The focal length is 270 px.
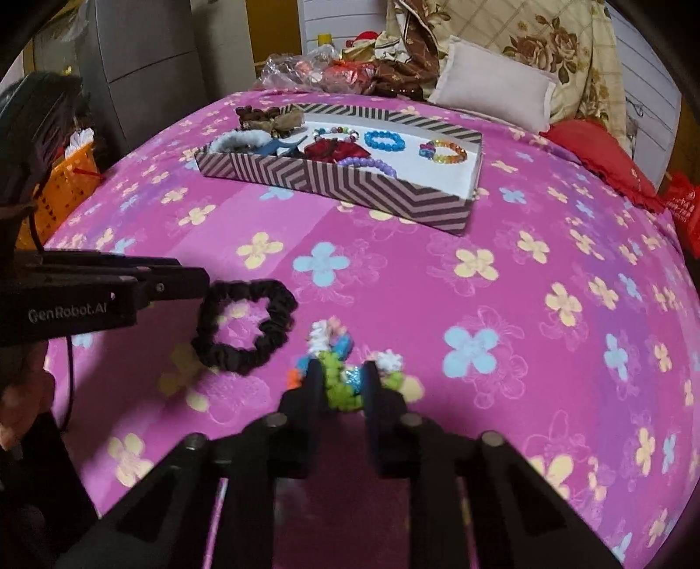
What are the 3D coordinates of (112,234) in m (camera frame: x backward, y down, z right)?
(-0.250, -0.085, -0.295)

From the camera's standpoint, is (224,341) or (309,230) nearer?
(224,341)

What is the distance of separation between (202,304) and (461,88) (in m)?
0.93

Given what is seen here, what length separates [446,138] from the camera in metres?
0.32

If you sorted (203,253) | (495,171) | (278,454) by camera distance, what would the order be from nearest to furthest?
(278,454), (203,253), (495,171)

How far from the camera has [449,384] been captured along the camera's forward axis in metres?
0.13

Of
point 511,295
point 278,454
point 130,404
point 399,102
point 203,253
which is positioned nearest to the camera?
point 278,454

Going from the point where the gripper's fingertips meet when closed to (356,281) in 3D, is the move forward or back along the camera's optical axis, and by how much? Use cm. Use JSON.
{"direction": "forward", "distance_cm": 4.7}

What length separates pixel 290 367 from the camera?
0.464ft

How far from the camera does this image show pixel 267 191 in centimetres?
25.7

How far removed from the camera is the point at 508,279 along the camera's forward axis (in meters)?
0.17

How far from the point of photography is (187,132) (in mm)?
514

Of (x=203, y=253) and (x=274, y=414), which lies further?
(x=203, y=253)

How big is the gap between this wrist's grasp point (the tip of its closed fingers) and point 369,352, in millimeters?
24

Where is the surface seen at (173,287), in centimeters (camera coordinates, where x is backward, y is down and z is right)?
(-12.3, -0.6, -8.7)

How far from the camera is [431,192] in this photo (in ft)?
0.59

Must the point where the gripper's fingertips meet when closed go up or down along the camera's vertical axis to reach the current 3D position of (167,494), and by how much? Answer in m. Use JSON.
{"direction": "down", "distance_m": 0.017}

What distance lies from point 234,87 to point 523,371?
6.350ft

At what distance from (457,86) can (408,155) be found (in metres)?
0.65

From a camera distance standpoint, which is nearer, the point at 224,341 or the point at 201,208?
the point at 224,341

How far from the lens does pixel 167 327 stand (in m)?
0.16

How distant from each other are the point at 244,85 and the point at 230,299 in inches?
68.56

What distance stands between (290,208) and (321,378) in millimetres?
176

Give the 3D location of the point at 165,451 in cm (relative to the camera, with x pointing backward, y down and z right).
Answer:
(-11.0, 8.6, -9.7)

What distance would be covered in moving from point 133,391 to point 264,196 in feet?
0.70

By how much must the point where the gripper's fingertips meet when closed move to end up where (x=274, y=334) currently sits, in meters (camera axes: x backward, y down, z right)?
(-0.017, -0.017, -0.036)

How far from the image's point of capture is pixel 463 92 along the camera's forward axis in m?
0.58
